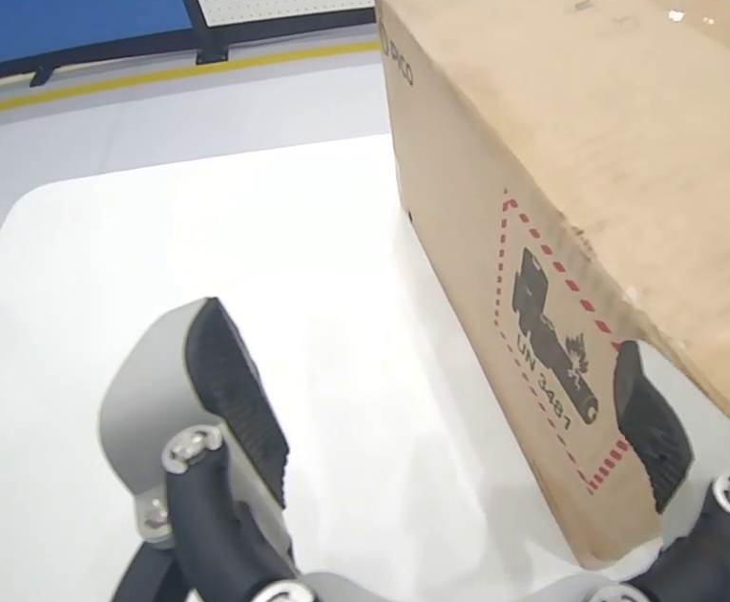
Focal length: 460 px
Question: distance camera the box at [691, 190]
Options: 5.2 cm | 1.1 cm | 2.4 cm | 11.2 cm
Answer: 11.2 cm

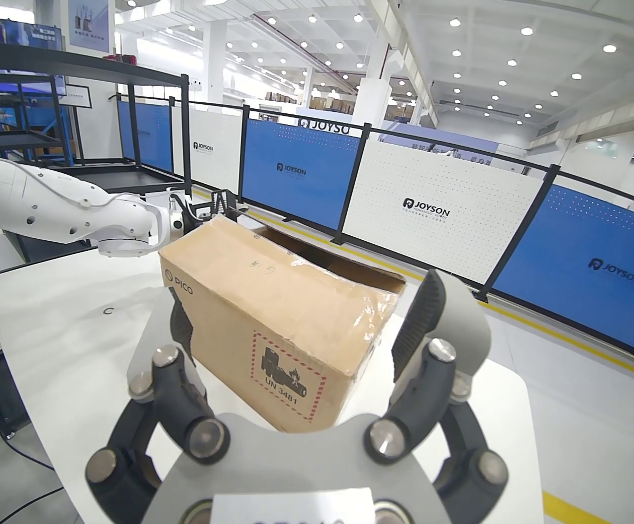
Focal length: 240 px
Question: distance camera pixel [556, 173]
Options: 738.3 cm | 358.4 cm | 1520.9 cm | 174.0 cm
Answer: 174.0 cm

